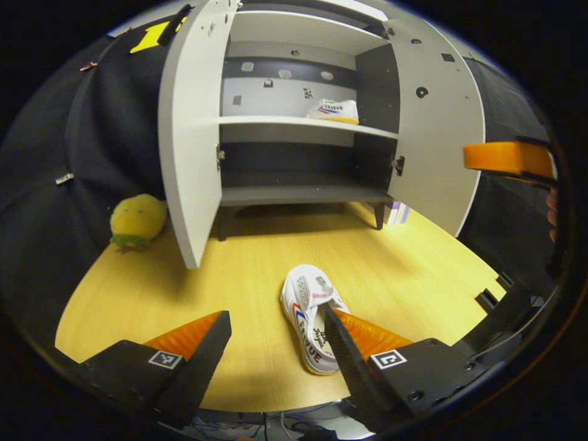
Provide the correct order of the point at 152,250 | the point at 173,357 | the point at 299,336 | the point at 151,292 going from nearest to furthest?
the point at 173,357, the point at 299,336, the point at 151,292, the point at 152,250

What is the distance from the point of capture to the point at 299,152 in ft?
2.085

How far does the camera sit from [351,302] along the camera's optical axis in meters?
0.317

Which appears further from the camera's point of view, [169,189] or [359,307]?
[359,307]

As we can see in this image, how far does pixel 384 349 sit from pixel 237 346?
231 millimetres

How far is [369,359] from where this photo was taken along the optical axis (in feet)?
0.232

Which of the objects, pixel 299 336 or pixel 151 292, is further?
pixel 151 292

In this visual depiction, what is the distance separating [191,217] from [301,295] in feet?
0.652

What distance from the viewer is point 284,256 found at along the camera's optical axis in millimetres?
428

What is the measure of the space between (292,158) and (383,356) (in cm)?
65.7

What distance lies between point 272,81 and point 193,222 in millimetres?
632

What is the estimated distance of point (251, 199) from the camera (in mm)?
408

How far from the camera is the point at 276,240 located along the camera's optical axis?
479 mm

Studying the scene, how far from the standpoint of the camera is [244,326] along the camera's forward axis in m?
0.258

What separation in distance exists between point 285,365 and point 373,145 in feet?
2.163

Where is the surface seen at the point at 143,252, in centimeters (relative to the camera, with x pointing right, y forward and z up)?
(-36.3, 36.5, -8.9)

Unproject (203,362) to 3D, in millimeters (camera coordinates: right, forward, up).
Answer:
(-48, 72, -91)

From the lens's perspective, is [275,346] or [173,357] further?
[275,346]

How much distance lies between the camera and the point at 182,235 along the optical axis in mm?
172

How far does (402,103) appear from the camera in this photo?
37.2 cm

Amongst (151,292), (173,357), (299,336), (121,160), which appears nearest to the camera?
(173,357)

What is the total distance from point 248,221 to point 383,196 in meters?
0.389

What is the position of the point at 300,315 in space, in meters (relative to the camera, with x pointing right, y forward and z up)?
(0.011, 0.241, -0.148)
